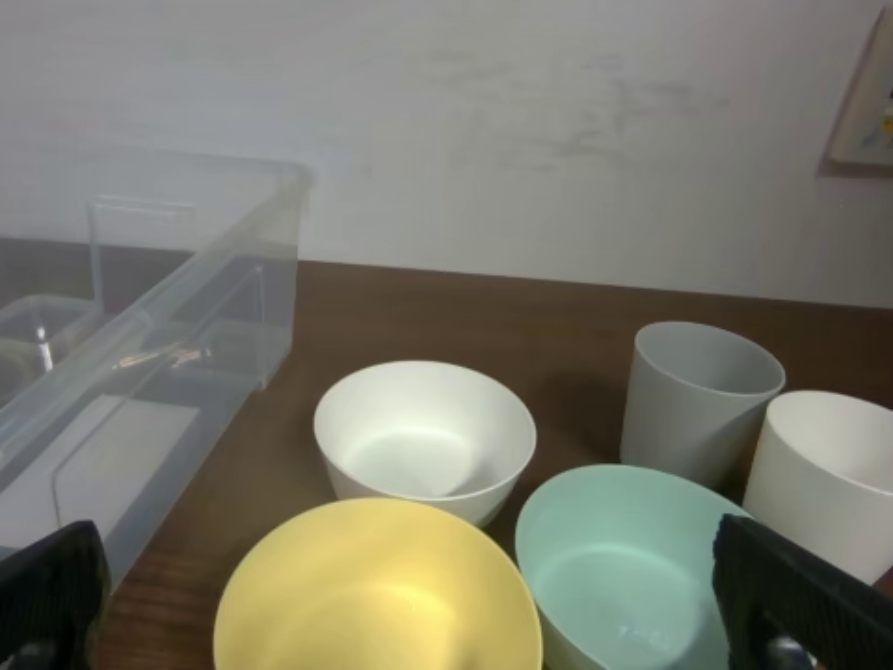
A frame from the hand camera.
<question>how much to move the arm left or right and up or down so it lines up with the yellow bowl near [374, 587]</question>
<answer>11 millimetres left / 152 millimetres down</answer>
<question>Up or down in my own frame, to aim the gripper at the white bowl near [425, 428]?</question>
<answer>down</answer>
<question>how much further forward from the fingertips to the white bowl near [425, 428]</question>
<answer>249 millimetres</answer>
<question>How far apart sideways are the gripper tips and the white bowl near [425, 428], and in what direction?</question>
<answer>16 millimetres right</answer>
